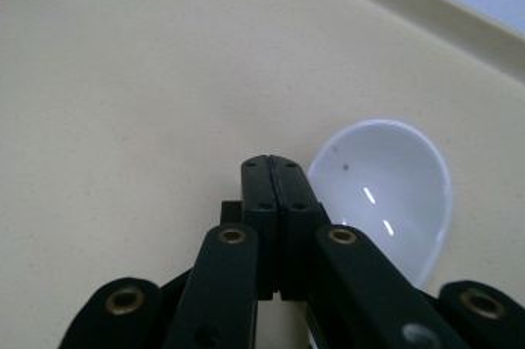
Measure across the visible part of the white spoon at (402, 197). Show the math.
Actual span ~ 5.1 cm
Opposite edges: (329, 140), (446, 231)
Span in pixels = sqrt((446 - 329)**2 + (231 - 140)**2) = 148 px
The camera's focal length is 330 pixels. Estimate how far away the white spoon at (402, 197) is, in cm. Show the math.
Distance from the camera = focal length * actual span / span in pixels = 330 * 5.1 / 148 = 11.4 cm
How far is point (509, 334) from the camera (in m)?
0.051
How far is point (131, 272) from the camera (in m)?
0.112
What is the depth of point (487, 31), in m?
0.133
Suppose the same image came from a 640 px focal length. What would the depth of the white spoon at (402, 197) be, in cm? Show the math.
Distance from the camera = focal length * actual span / span in pixels = 640 * 5.1 / 148 = 22.1 cm
